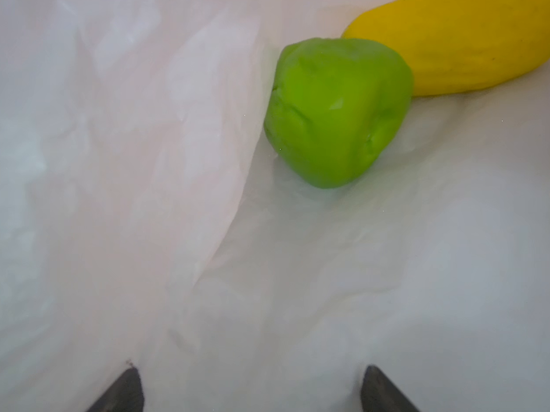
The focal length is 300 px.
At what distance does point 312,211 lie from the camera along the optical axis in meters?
0.179

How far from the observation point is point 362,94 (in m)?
0.143

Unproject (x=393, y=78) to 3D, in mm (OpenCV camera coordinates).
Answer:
(56, -58, 152)

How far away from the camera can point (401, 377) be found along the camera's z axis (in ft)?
0.427

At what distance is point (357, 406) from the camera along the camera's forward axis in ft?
0.399

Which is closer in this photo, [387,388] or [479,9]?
[387,388]

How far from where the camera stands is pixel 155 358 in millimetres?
147

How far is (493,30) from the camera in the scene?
0.167 metres

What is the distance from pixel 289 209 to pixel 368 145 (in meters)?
0.056

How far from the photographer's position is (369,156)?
160 millimetres

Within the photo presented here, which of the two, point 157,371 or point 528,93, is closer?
point 157,371

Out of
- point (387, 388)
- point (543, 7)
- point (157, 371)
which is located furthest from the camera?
point (543, 7)

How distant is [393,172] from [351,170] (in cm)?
4.0

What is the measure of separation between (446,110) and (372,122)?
0.242ft

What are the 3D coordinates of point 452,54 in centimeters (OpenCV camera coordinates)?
(9.5, -7.7, 17.2)

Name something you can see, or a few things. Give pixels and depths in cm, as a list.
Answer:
- green fruit (336, 114): 14.2 cm
- yellow oblong fruit (473, 37): 16.8 cm

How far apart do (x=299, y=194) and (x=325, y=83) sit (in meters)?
0.065

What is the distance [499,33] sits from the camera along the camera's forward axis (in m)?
0.168
